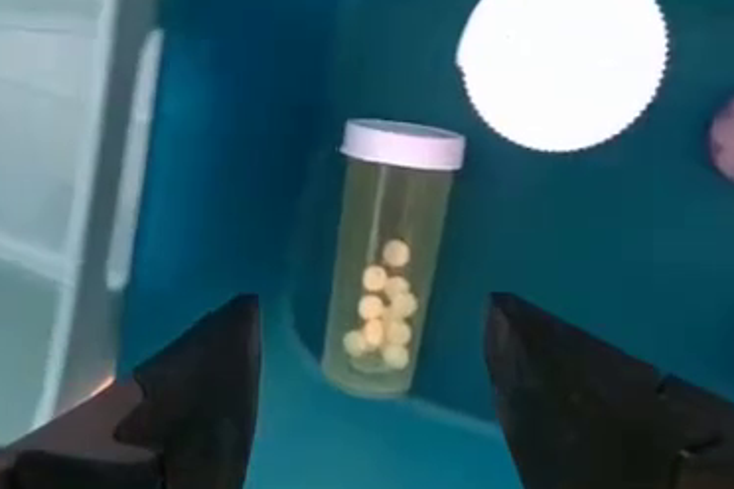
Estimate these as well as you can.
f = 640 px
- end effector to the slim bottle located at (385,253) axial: 0.037 m
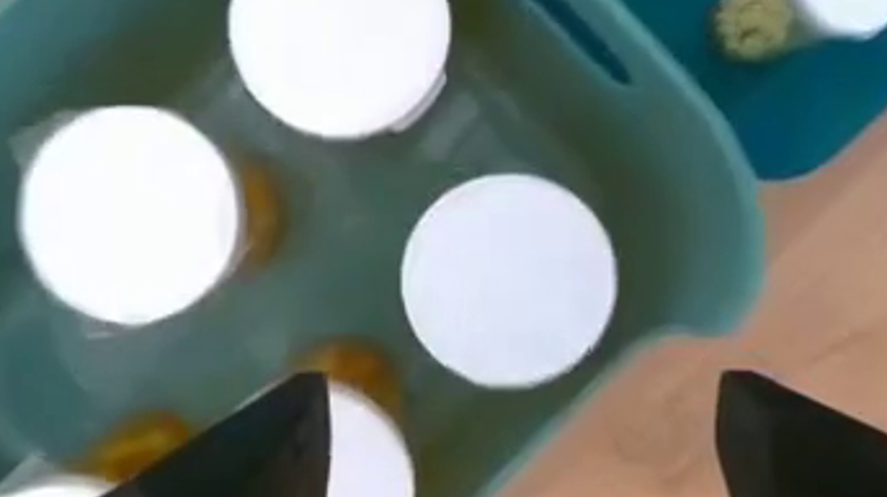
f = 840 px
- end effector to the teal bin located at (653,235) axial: 0.098 m
